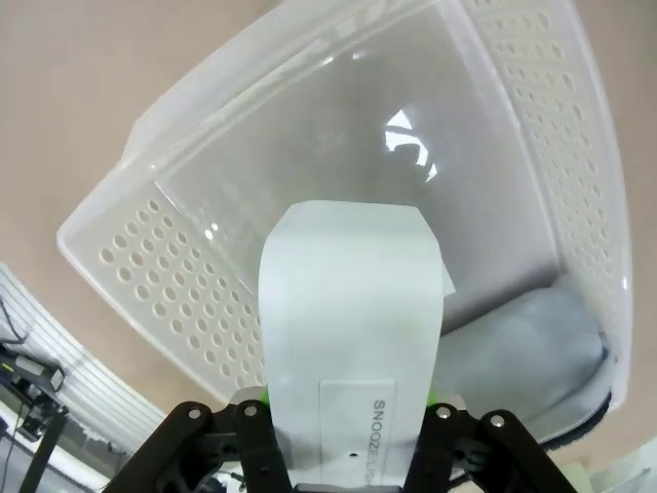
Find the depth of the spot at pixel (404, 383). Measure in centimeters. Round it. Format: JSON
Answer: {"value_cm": 9}
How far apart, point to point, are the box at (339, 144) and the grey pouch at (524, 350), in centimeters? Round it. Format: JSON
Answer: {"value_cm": 16}
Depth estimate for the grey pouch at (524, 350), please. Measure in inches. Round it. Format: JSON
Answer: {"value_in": 8}
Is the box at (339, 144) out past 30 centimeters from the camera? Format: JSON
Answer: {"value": false}
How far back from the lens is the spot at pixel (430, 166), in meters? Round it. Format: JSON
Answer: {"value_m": 0.19}
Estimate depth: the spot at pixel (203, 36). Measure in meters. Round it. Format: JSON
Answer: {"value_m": 0.16}
